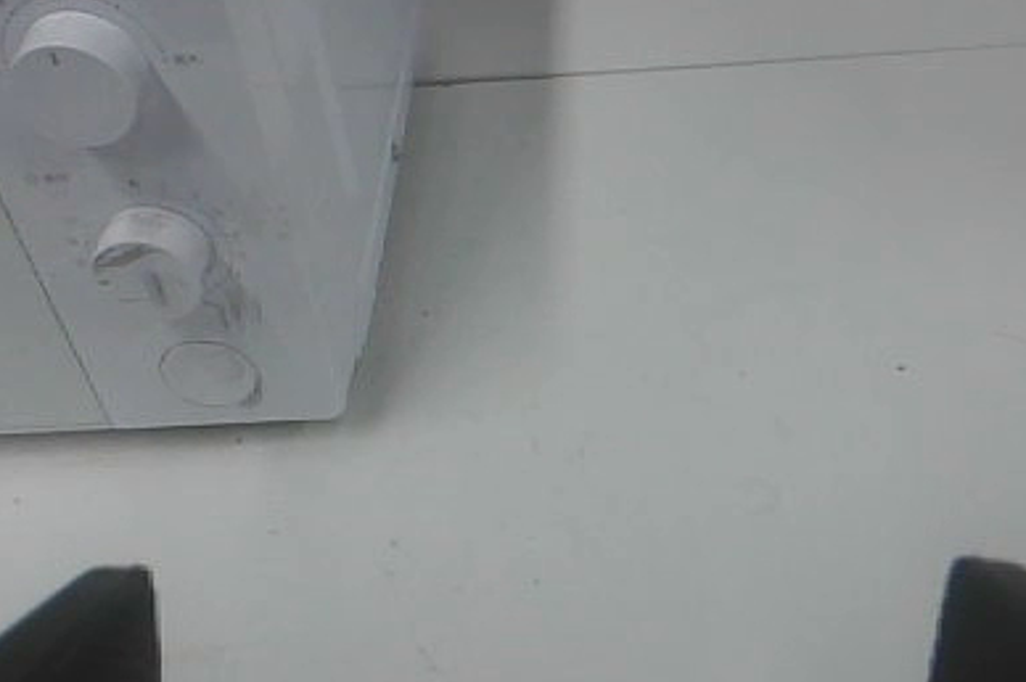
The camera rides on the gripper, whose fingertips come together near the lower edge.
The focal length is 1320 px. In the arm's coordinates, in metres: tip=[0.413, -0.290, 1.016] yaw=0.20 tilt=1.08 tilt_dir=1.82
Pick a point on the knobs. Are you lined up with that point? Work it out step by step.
Knobs: pixel (80, 38)
Going straight down, the gripper lands: below the image
Gap right in the image ≈ -0.137 m
Gap up in the image ≈ 0.252 m
Image right, in the arm's axes = (cos(yaw), sin(yaw)) = (cos(0.20), sin(0.20)) = (0.980, 0.199)
Image up, in the arm's axes = (-sin(yaw), cos(yaw)) = (-0.199, 0.980)
Move = gap right × image right + gap up × image up = -0.137 × (0.980, 0.199) + 0.252 × (-0.199, 0.980) = (-0.184, 0.220) m
New position = tip + move = (0.413, -0.290) + (-0.184, 0.220) = (0.229, -0.070) m
Length of the move = √((-0.184)² + 0.220²) = 0.287 m
Lined up (within 0.02 m)? 0.287 ≥ 0.02, so no
